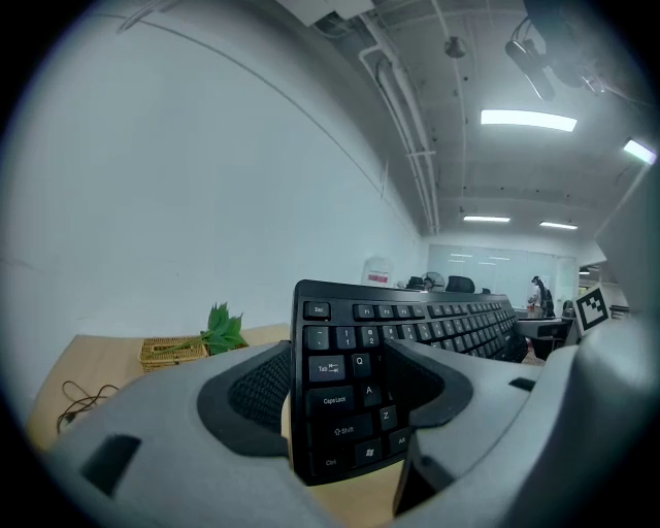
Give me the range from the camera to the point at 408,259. 130.1 in
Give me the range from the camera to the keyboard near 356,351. 4.3 in
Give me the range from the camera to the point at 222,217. 22.6 in
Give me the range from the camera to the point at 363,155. 55.9 in
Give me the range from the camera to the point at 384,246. 79.8 in
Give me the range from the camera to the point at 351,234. 53.6 in
